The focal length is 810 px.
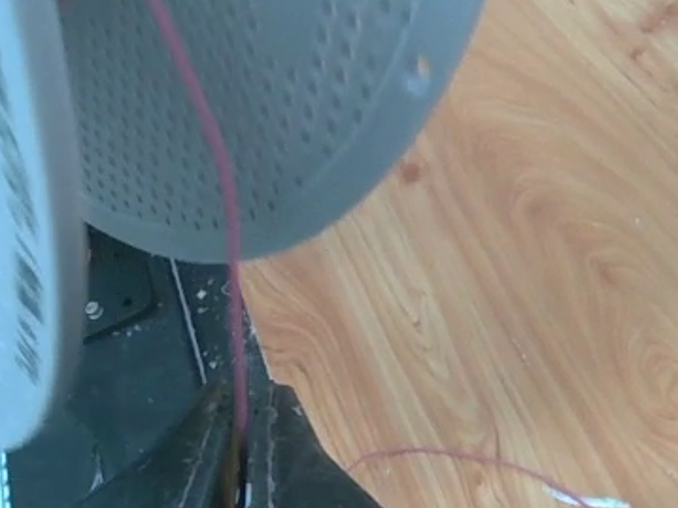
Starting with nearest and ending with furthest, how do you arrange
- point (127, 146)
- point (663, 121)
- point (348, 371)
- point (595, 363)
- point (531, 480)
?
point (127, 146) → point (531, 480) → point (595, 363) → point (348, 371) → point (663, 121)

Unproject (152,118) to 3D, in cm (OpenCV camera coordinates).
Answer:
(-3.4, -2.4, 14.4)

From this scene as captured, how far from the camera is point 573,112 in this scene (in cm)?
46.1

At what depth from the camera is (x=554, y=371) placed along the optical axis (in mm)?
375

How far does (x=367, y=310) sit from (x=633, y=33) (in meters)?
0.22

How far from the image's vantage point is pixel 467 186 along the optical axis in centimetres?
45.2

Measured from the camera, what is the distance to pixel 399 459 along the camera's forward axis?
371 millimetres

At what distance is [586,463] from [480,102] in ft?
0.74

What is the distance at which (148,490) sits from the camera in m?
0.09

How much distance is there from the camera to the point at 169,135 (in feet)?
0.47

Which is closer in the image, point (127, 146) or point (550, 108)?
point (127, 146)

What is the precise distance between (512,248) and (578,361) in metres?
0.07

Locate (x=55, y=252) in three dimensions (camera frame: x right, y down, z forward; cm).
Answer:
(-2.5, 0.0, 6.9)

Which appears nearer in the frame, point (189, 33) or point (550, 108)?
point (189, 33)

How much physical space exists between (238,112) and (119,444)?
324mm

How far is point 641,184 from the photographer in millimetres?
420

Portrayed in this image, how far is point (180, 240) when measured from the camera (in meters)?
0.17

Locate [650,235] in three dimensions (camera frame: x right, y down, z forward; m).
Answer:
(0.148, -0.008, 0.403)

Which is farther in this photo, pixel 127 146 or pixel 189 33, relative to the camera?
pixel 127 146

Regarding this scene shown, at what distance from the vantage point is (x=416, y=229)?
445 millimetres

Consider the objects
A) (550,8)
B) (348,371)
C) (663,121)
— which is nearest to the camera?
(348,371)

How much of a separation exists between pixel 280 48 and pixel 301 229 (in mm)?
35

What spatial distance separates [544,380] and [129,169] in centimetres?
26.6
